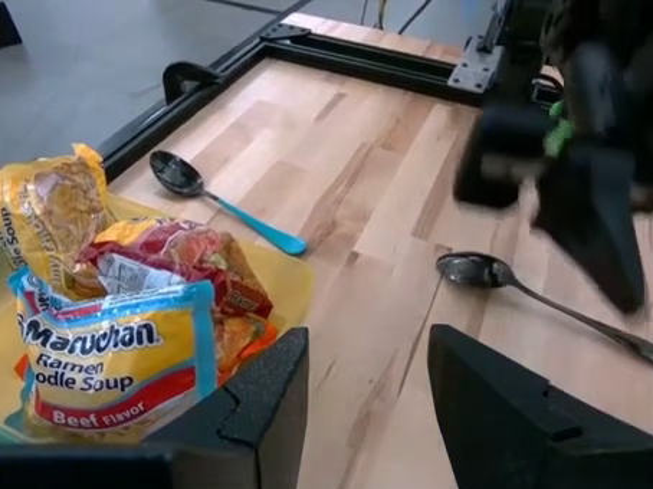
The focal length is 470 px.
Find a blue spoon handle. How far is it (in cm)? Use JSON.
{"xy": [279, 236], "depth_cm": 44.8}
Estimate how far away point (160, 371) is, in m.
0.252
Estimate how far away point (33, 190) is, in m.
0.343
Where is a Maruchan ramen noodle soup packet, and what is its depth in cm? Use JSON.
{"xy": [122, 360], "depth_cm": 24.4}
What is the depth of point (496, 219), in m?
0.483
